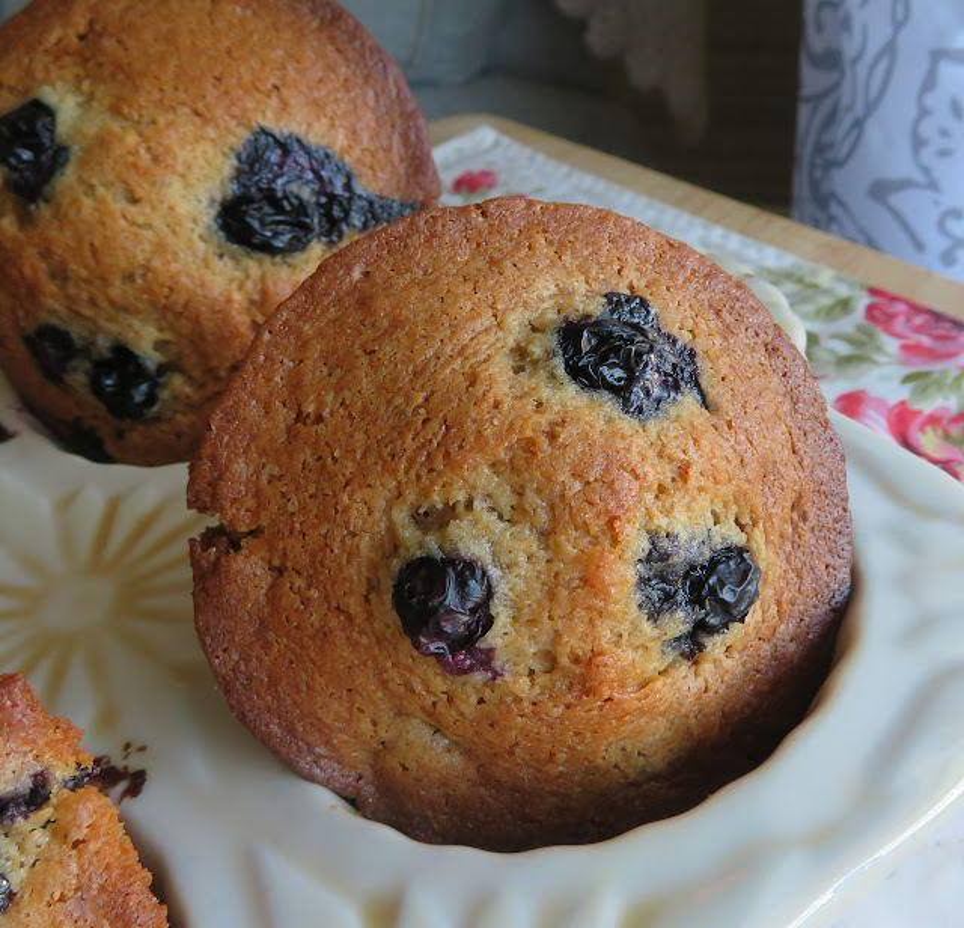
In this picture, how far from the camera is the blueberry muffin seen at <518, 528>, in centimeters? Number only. 19.8
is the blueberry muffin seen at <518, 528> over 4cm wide yes
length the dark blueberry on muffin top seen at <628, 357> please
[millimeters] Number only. 19
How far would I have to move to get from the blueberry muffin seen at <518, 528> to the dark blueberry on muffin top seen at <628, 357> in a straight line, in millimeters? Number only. 24
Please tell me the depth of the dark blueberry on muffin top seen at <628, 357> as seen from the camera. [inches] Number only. 7.9
